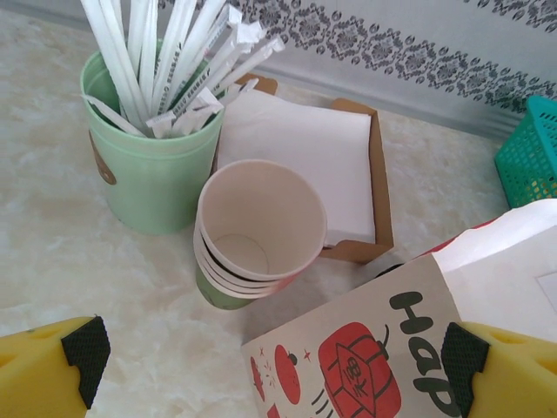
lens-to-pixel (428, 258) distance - 110 millimetres
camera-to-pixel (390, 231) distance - 385 millimetres
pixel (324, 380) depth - 184 millimetres
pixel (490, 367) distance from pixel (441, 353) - 21 millimetres
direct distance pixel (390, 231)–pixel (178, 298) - 239 millimetres
